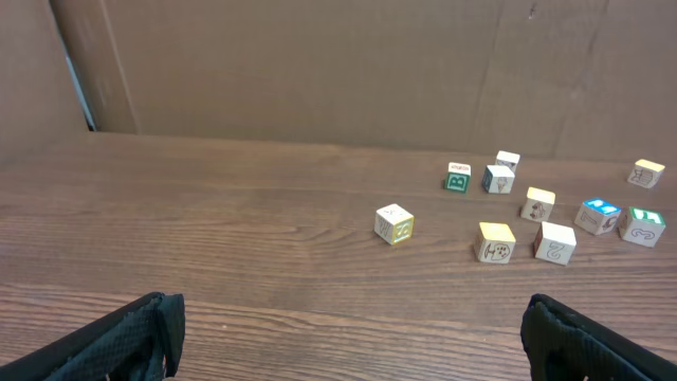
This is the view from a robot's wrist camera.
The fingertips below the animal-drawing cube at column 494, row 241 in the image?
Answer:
yes
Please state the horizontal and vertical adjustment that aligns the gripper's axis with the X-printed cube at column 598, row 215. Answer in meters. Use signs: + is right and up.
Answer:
[0.302, -0.128]
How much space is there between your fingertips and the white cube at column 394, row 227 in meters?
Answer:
0.281
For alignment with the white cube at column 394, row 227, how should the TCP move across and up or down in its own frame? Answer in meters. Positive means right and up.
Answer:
[0.058, -0.125]
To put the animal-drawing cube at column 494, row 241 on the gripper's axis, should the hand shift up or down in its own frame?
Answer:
down
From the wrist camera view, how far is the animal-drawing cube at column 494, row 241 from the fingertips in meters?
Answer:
0.299
